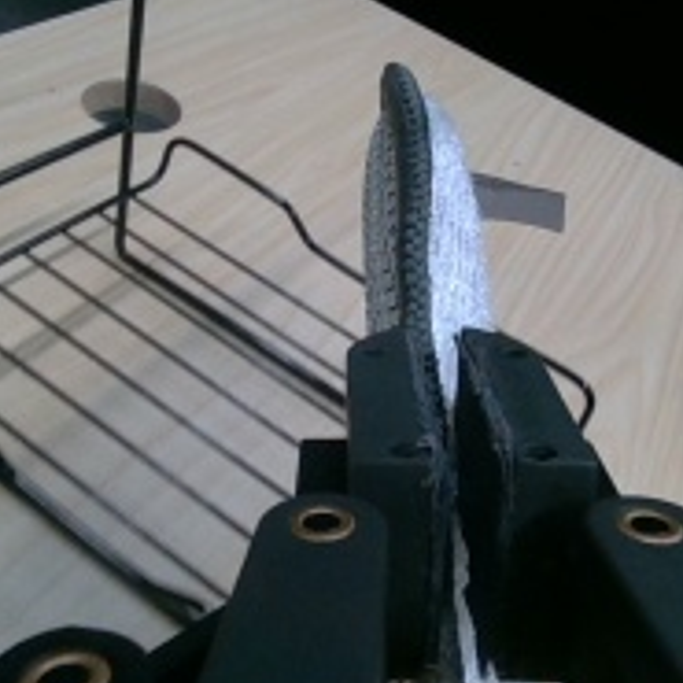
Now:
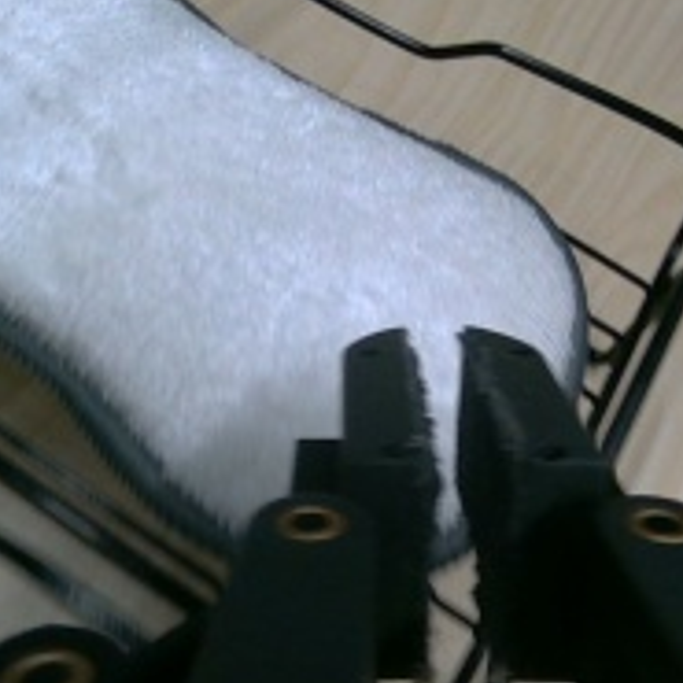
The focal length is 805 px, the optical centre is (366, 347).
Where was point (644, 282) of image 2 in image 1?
hidden
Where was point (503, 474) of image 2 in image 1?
on the gripper
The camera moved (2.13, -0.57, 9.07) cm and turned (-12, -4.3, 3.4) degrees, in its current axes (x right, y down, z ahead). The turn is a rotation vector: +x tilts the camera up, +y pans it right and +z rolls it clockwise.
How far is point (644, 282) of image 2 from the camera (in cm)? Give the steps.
Same point in image 1: hidden, so can't triangulate
Estimated depth ≈ 21.9 cm
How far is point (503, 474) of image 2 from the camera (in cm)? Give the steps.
Same point in image 1: it moves with the camera, so can't triangulate
Estimated depth ≈ 8.1 cm
